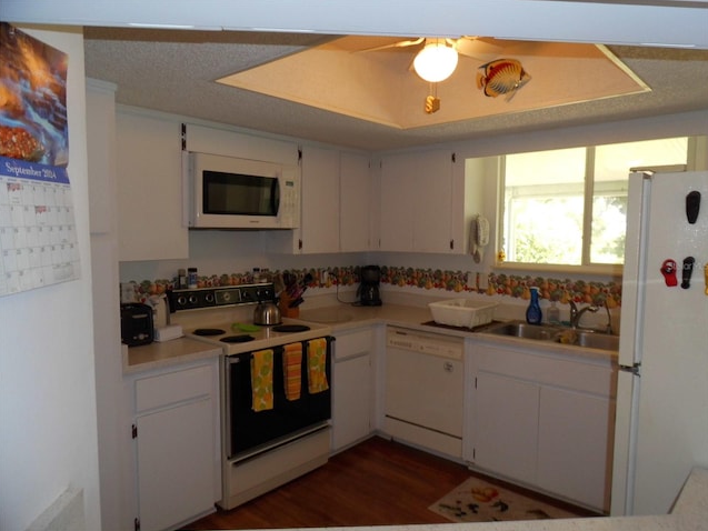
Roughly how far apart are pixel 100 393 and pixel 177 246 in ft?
2.91

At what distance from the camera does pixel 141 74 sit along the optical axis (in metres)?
1.99

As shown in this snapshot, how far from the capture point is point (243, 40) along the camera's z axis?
5.27 feet

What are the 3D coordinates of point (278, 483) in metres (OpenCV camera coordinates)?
(-0.44, 1.27, 2.89)

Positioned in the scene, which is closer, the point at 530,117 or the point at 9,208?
the point at 9,208

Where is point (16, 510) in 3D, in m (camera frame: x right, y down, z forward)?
(-0.57, 0.42, 0.85)

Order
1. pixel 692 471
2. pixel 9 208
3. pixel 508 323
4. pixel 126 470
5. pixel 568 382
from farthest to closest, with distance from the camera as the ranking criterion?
pixel 508 323 > pixel 568 382 > pixel 126 470 > pixel 692 471 > pixel 9 208

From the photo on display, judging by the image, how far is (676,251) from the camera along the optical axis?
5.23 ft

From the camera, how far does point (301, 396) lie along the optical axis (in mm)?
2948

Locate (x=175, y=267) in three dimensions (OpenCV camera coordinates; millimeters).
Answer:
(-1081, 10, 3011)

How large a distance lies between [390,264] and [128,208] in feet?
7.46

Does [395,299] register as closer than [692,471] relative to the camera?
No

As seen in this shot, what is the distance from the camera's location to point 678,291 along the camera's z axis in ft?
5.21

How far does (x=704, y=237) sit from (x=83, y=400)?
5.79 feet

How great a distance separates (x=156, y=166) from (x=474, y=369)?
214 centimetres

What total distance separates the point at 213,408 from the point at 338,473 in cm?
96

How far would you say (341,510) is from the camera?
267 cm

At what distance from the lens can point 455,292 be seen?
12.5ft

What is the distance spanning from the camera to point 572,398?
2651 mm

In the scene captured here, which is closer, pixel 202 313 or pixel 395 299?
pixel 202 313

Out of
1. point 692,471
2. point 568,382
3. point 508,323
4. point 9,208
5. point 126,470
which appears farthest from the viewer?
point 508,323

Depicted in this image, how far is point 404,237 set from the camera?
12.2ft

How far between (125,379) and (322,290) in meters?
1.90
